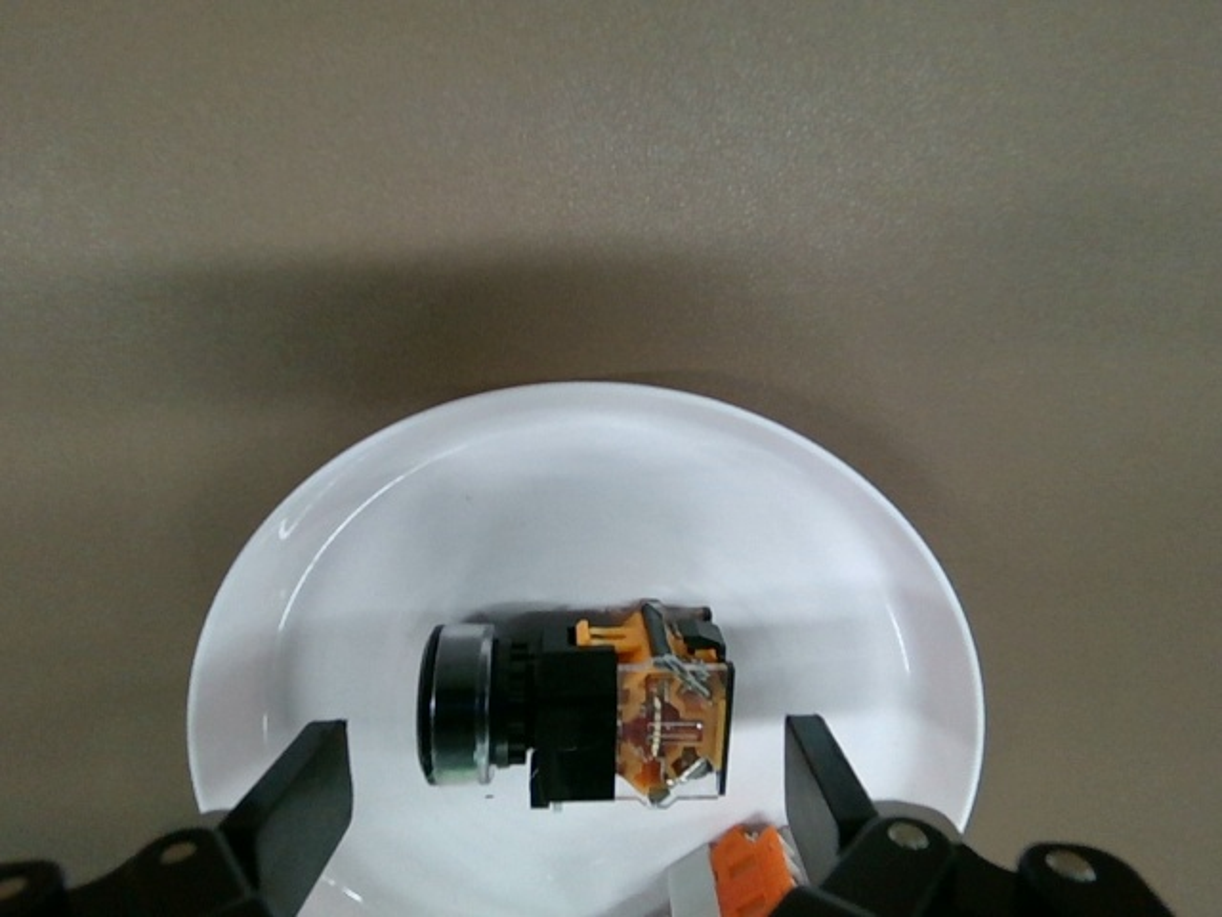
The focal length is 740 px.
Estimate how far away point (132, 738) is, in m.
0.188
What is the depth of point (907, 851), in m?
0.100
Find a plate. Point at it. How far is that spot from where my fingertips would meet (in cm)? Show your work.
Where the fingertips would meet: pixel (566, 730), depth ≈ 16.4 cm
Plate: pixel (569, 495), depth ≈ 16.8 cm
Ahead = object depth - fingertip depth = 16.8 - 16.4 = 0.4 cm
Right of the fingertips ≈ 0.1 cm
Down from the fingertips ≈ -5.2 cm
Distance = √(ahead² + right² + down²) = √(0.4² + 0.1² + (-5.2)²) = 5.2 cm
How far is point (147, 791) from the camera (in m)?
0.192
